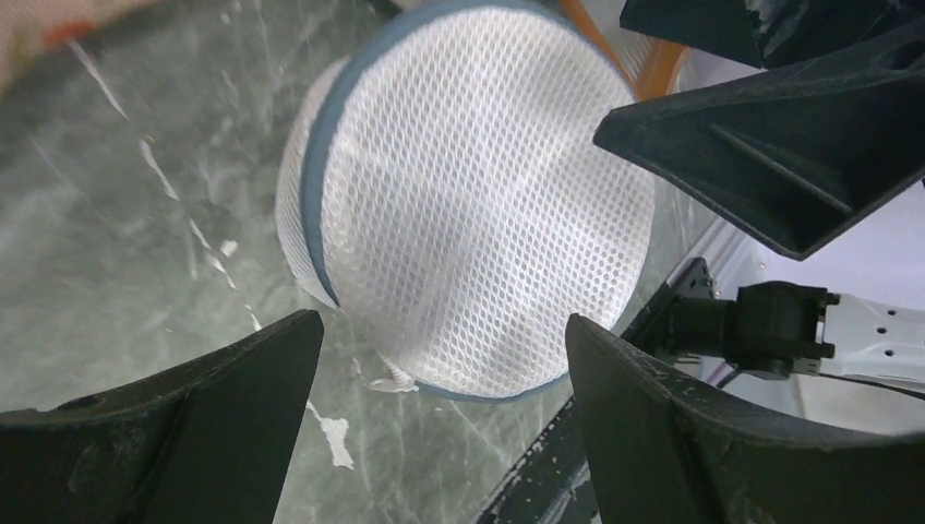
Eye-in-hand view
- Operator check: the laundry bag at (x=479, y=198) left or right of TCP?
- right
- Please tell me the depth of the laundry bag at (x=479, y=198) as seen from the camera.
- about 19.4 cm
